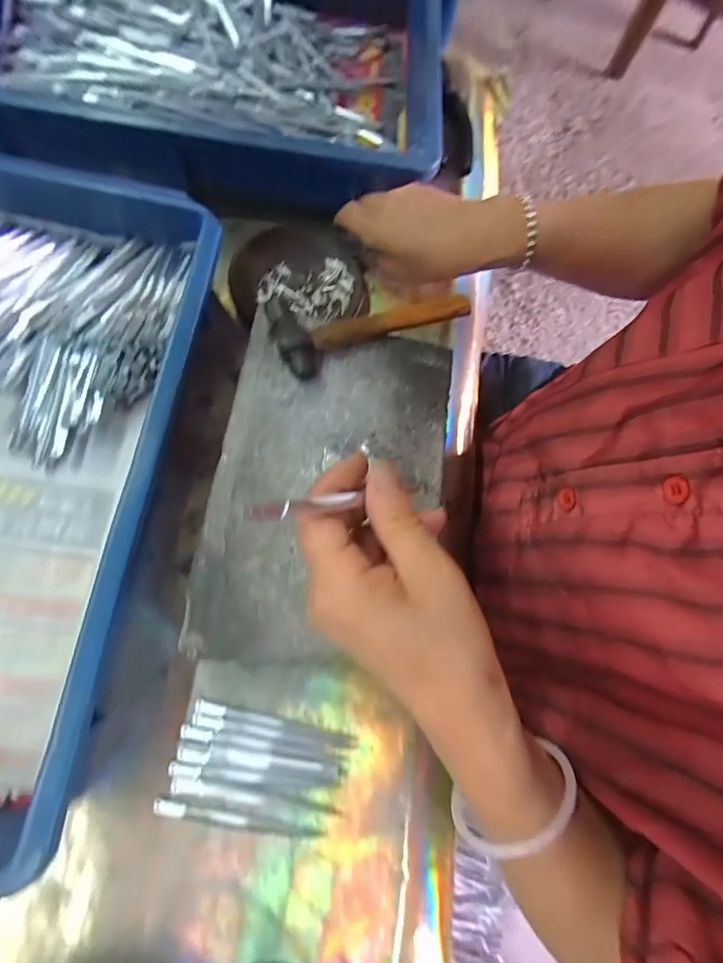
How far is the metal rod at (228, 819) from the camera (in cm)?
29.3
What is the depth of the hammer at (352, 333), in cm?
34.4
